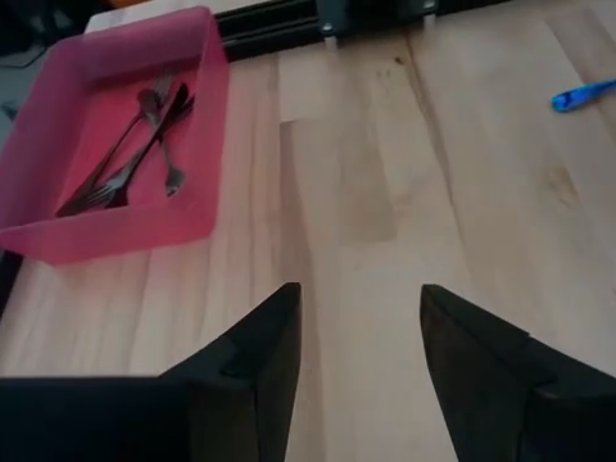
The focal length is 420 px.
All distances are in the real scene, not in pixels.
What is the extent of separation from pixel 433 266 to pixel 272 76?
278 mm

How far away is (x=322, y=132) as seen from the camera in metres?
0.389

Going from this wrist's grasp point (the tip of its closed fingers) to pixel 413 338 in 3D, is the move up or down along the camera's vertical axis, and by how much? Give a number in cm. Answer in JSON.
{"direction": "down", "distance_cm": 5.1}

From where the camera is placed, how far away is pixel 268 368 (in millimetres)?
65

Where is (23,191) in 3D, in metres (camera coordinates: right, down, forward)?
(-0.260, -0.036, 0.395)

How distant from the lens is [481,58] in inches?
15.33

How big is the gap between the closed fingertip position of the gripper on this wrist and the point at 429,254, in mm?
204

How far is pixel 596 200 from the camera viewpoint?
0.288m

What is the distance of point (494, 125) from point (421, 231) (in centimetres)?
12.2

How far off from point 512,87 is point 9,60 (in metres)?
2.858

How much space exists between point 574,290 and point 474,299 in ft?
0.211

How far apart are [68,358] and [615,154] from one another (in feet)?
1.480

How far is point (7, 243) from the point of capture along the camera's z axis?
1.110 feet

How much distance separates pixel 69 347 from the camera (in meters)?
0.335

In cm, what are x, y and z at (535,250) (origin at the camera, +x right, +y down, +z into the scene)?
(16.0, 1.4, 28.1)

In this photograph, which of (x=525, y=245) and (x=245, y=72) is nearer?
(x=525, y=245)

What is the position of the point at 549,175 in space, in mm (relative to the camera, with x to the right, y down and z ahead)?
(187, -43, 309)

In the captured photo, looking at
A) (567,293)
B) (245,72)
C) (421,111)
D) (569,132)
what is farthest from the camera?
(245,72)

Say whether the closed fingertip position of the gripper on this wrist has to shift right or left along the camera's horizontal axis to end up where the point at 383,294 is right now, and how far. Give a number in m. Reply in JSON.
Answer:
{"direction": "right", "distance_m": 0.037}

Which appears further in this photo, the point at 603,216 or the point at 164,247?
the point at 164,247

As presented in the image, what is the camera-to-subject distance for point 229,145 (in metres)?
0.411

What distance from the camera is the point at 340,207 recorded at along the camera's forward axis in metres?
0.341

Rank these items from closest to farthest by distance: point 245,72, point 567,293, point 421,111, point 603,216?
point 567,293
point 603,216
point 421,111
point 245,72

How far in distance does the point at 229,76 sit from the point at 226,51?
3.0cm

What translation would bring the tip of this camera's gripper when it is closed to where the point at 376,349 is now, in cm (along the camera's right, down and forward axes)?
(2.9, 5.9, 16.5)

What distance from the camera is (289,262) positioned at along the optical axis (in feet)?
1.069

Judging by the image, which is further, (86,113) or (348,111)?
(86,113)
